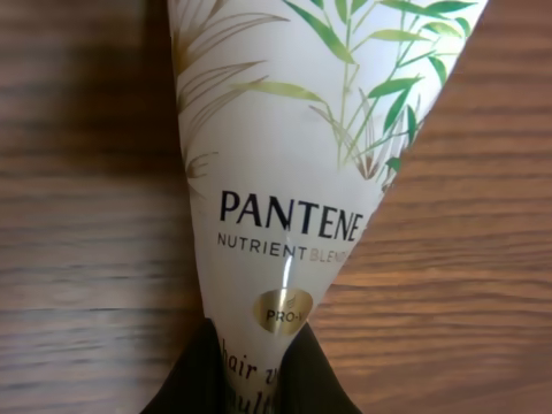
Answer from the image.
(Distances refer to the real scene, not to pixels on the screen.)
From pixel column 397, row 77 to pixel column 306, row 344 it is 5.4 centimetres.
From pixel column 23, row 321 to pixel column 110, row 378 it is 3.9 centimetres.
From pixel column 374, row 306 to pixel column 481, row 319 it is 6.8 centimetres.
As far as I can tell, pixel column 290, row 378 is 6.5 centimetres from the camera.
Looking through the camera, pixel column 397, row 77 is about 7.2 centimetres away.
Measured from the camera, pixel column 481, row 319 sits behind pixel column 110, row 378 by 6.0 centimetres.
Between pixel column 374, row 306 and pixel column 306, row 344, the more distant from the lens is pixel column 374, row 306.
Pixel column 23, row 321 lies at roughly 11.6 centimetres from the camera.
